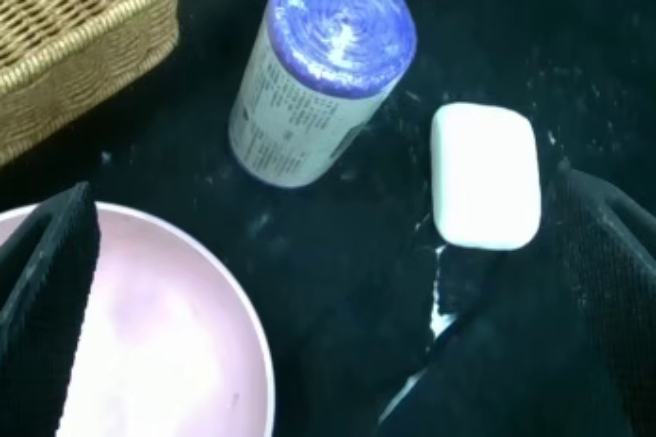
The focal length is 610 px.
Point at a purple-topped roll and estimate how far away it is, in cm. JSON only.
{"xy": [332, 55], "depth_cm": 24.0}
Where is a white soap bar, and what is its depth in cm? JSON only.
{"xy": [483, 140], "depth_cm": 35.6}
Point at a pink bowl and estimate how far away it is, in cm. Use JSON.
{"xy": [164, 428], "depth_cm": 28.4}
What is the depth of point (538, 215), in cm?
35.0
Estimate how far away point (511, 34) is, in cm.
41.4
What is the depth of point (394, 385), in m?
0.319
